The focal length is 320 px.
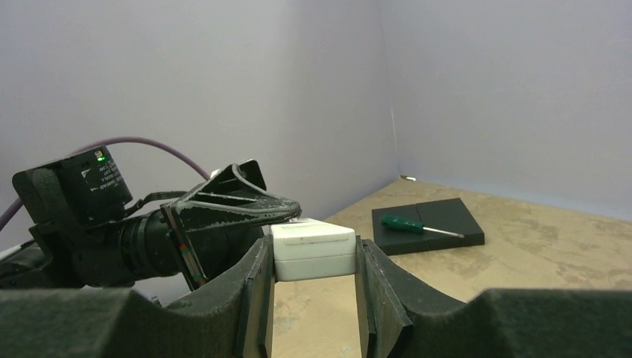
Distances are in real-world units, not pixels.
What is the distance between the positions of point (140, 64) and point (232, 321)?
61.0cm

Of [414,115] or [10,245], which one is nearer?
[10,245]

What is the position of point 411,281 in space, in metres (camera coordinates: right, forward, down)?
(0.025, 0.090, 0.027)

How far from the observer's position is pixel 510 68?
65.6cm

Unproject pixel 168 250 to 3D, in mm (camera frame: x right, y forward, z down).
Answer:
(-120, 251, 52)

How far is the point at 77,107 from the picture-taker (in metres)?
0.506

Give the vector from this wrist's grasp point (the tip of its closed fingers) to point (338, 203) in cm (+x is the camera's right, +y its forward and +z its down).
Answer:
(4.6, 71.9, 2.6)

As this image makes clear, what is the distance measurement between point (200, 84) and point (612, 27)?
0.708m

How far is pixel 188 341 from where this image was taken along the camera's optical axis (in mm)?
48

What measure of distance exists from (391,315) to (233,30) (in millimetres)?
680

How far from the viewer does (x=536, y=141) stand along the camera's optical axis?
0.667 meters

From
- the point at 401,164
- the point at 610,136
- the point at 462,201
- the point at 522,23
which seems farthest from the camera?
the point at 401,164

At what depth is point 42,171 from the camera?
0.236 metres

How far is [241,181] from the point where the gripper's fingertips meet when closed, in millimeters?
129

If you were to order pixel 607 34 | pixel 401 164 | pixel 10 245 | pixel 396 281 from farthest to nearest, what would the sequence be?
pixel 401 164, pixel 607 34, pixel 10 245, pixel 396 281

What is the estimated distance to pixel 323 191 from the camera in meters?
0.829

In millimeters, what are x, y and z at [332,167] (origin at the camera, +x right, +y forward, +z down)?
(28, 840, -42)

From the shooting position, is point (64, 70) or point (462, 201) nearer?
point (64, 70)

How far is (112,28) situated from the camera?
0.517 meters

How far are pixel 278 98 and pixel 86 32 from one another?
13.80 inches

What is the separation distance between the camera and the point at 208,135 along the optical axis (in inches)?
25.02

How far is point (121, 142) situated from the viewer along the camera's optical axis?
21.15 inches

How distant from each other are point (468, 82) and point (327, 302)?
1.886 feet

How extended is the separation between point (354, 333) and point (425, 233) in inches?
9.66

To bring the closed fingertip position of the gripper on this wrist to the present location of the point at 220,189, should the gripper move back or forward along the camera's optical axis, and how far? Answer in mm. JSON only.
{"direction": "forward", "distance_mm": 112}

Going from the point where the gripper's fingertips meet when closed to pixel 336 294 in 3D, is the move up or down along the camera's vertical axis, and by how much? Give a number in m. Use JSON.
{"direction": "down", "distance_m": 0.160}
